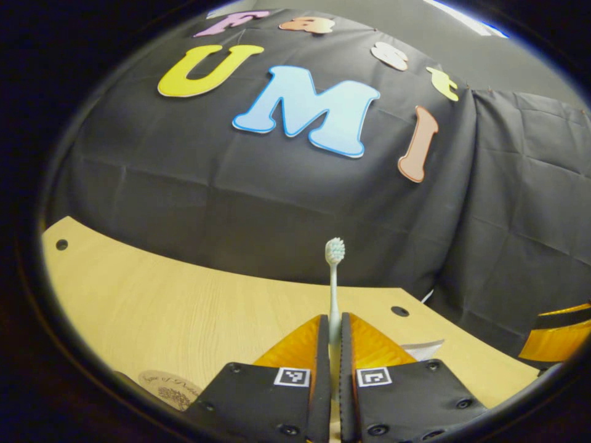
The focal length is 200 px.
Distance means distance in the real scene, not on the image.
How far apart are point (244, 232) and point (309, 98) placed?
532 mm

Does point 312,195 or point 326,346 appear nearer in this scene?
point 326,346

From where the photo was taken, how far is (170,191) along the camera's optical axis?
0.517 m

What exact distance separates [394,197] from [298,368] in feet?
2.279

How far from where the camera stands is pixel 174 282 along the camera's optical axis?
15.07 inches

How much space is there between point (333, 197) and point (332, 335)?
0.537m

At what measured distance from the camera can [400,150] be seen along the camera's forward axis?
1.997ft

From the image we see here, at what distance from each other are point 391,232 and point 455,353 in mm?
527

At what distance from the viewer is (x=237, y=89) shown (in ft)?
1.650

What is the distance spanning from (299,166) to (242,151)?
18.2cm

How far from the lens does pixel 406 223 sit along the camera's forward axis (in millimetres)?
662

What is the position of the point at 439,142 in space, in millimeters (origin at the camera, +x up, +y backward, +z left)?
(407, -622, -599)

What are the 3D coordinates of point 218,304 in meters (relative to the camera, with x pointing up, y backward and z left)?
(-0.194, -0.365, 0.174)

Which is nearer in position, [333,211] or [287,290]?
[287,290]

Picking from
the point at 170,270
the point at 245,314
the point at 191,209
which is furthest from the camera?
the point at 191,209

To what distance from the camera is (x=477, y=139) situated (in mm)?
621

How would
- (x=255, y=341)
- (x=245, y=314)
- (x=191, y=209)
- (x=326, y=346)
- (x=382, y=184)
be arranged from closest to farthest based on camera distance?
(x=326, y=346) < (x=255, y=341) < (x=245, y=314) < (x=191, y=209) < (x=382, y=184)

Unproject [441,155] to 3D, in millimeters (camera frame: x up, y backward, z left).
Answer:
(337, -634, -612)

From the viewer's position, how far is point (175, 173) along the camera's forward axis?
0.513 m

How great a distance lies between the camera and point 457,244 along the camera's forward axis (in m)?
0.670

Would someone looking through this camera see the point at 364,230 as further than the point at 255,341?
Yes

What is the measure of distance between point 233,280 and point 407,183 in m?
0.686

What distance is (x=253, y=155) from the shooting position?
1.814 feet
